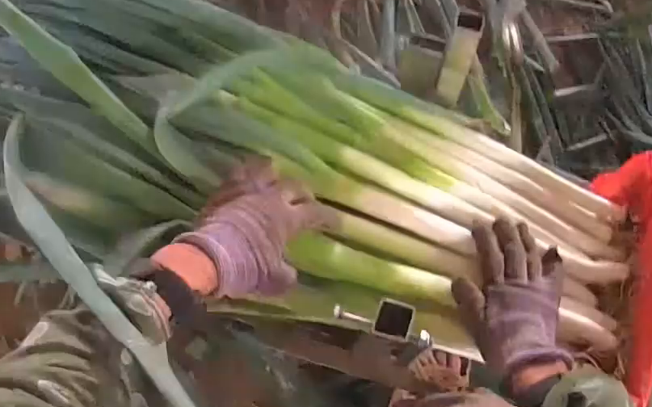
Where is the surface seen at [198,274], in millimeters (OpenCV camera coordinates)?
(-93, 52, 354)

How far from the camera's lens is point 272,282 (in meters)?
0.397

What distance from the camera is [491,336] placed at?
442 millimetres

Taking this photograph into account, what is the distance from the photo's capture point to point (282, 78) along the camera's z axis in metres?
0.515

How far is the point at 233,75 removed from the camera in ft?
1.659

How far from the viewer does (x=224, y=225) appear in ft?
1.316

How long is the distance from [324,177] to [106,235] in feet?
0.717

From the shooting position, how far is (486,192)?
52.3 cm

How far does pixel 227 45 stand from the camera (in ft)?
1.687

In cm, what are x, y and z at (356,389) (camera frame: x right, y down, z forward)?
(4.8, 27.6, 70.4)

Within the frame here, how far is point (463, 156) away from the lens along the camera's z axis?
0.537 meters

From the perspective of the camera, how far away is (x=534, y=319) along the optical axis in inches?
17.49

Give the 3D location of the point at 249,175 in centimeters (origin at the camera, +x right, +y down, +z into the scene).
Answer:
(-7.0, -2.6, 45.0)
